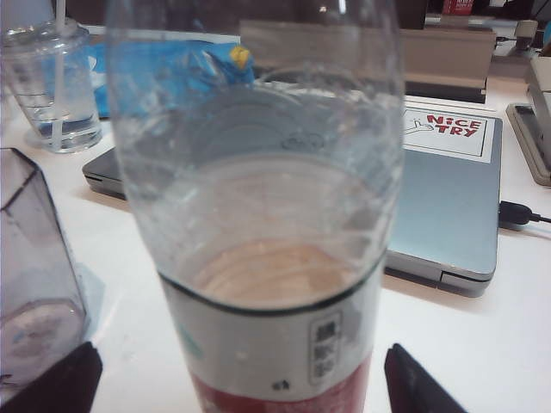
What is the depth separation between the point at (452, 144) and the point at (522, 99), the farther of the two?
Options: 22.5 cm | 12.2 cm
-> 12.2 cm
Between the point at (497, 362) and the point at (51, 106), what's the distance?
Options: 68.2 cm | 40.9 cm
-> 40.9 cm
i need the depth for the point at (497, 362)
Options: 12.4 cm | 7.7 cm | 20.1 cm | 4.8 cm
-> 20.1 cm
What's the camera's distance to the point at (164, 298)?
Options: 13.9 cm | 24.5 cm
-> 24.5 cm
